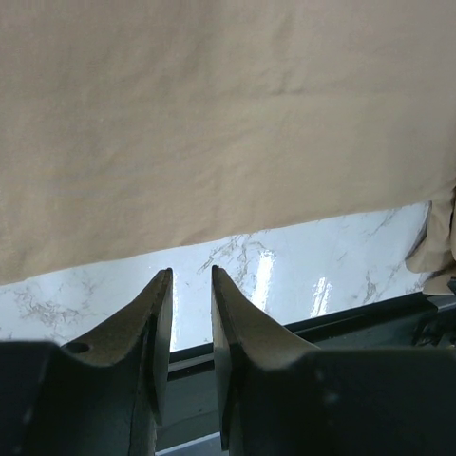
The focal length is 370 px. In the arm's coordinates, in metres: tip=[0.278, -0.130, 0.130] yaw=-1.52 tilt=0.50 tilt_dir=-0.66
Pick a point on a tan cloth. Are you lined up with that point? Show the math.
Tan cloth: at (114, 128)
Spot straight below the gripper: (131, 175)
Error right in the picture ≈ -0.007 m
Error up in the picture ≈ 0.032 m
Picture right, in the arm's axes = (cos(yaw), sin(yaw)) = (cos(-1.52), sin(-1.52)) = (0.051, -0.999)
Picture up, in the arm's axes = (-sin(yaw), cos(yaw)) = (0.999, 0.051)
Move = error right · picture right + error up · picture up = -0.007 · (0.051, -0.999) + 0.032 · (0.999, 0.051) = (0.032, 0.009) m
Goal = tip + move = (0.278, -0.130) + (0.032, 0.009) = (0.310, -0.121) m
Distance to move = √(0.032² + 0.009²) = 0.033 m
Lined up (within 0.02 m)? 0.033 ≥ 0.02, so no
